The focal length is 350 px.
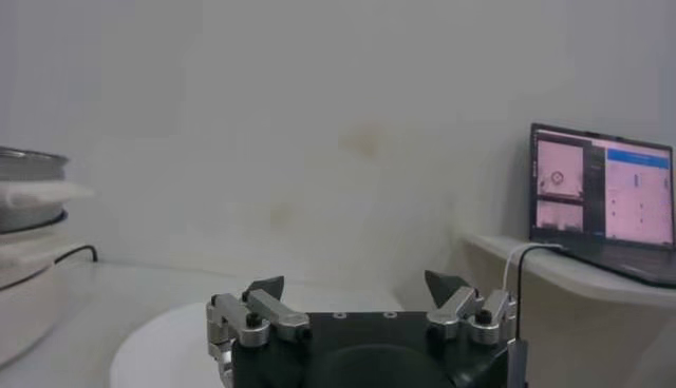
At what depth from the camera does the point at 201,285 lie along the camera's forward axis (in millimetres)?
656

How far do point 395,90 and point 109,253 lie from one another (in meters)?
0.68

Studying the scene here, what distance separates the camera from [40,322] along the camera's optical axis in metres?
0.40

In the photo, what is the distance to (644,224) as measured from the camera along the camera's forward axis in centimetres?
74.3

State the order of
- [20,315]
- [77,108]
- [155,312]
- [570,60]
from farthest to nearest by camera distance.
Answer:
[570,60] > [77,108] > [155,312] > [20,315]

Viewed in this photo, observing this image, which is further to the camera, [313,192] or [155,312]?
[313,192]

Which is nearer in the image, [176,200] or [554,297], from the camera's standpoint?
[176,200]

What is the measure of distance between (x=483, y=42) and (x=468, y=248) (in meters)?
0.45

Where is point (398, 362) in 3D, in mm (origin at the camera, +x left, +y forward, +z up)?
(-22, 134, -62)

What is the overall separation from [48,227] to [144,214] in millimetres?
336

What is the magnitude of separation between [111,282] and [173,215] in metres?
0.17

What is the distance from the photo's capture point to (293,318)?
15.7 cm

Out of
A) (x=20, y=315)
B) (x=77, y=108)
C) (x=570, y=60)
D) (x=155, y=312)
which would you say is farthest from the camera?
(x=570, y=60)

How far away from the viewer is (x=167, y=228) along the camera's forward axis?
0.72 metres

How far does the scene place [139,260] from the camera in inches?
28.08

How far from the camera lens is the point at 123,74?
69.2 cm

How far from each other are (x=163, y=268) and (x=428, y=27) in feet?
2.46

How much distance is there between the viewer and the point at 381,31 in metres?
0.72

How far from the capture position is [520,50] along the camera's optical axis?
759mm

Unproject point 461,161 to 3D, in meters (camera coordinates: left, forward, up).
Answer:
(-0.268, 0.773, 0.086)

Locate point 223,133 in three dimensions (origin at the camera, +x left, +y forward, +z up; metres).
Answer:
(0.240, 0.712, 0.137)

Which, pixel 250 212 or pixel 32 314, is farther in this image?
pixel 250 212

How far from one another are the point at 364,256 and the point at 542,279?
1.362 ft
